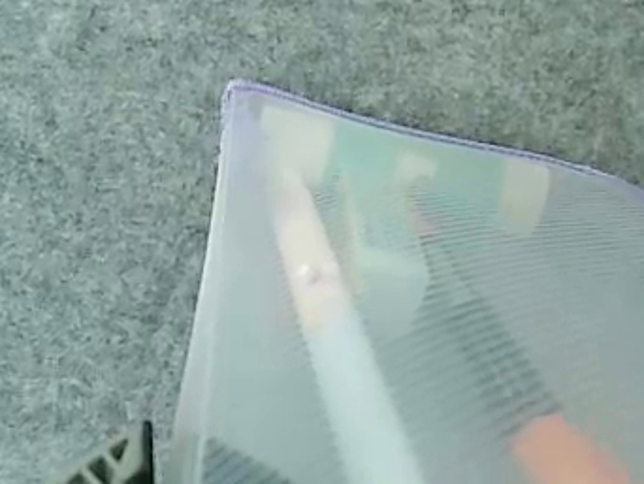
Operator: Measure the straight-line distance from point (x=31, y=240) to point (x=281, y=162). (in inches) Answer in JSON.
Robot: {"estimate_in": 3.0}
Operator: Could you tell me how far apart point (x=643, y=51) and point (x=132, y=191) really are (inches)? Answer in JSON.
Robot: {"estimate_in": 6.4}
Operator: Given point (x=643, y=51) and point (x=16, y=153), return the one farther from the camera. Answer in JSON.
Robot: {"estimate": "point (x=643, y=51)"}
Operator: Along the viewing direction, how far away is point (x=396, y=96) (inches)? Answer in JSON.
Robot: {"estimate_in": 10.5}
Operator: Say whether point (x=281, y=162) is located less than 6 in from the camera that shot this. Answer in JSON.
Robot: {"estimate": false}
Operator: What depth would a depth sensor at the camera report for point (x=31, y=240) (inches)? Answer in JSON.
Robot: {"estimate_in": 9.5}
Operator: the depth at point (x=132, y=191) (inches)? Answer in JSON.
Robot: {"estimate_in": 9.8}
Operator: How far do you reckon point (x=396, y=96) is from point (x=125, y=230) (inches)? Answer in JSON.
Robot: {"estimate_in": 3.6}
